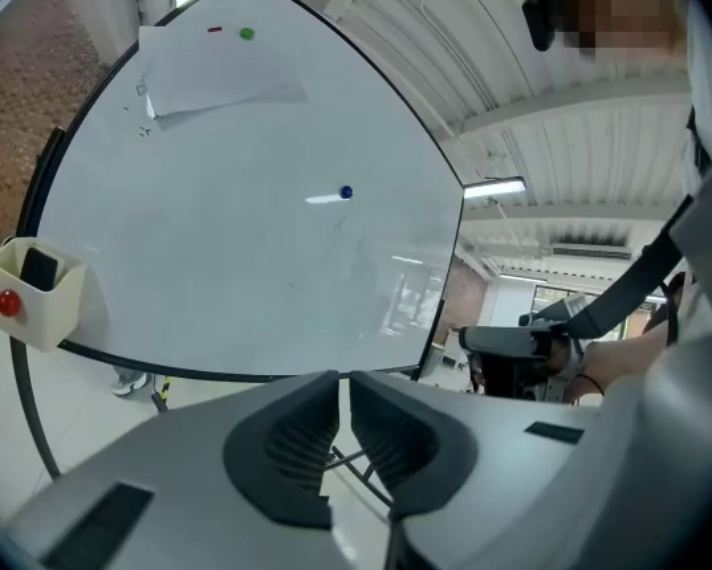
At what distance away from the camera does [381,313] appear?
2.124 feet

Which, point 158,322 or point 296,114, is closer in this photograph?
point 158,322

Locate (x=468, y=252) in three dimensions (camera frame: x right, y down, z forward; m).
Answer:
(2.937, -0.807, 4.824)

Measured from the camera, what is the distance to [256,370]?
39.3cm

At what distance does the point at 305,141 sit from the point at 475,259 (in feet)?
18.622

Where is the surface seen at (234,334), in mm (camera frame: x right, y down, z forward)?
(-237, 101, 350)

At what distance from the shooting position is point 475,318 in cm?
627.0

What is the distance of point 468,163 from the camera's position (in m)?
2.276

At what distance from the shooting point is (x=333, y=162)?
1.378ft

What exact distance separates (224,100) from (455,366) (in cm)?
637.7

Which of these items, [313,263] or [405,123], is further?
[405,123]

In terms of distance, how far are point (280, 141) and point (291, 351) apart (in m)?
0.463

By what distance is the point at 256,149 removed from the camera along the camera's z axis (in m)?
0.302

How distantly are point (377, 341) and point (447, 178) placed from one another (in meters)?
0.779

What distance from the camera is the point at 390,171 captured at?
554 millimetres

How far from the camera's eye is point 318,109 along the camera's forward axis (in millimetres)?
359

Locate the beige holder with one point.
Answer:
(33, 288)
